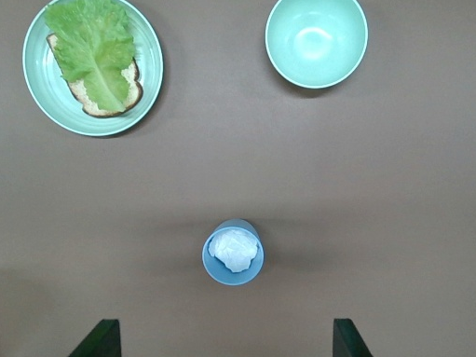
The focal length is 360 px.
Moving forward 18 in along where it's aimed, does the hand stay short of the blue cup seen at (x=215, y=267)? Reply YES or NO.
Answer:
NO
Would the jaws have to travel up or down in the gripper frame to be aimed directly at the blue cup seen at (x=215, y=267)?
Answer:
It's down.
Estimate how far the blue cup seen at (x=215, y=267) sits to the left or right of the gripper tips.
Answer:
Looks like 3.8 cm left.
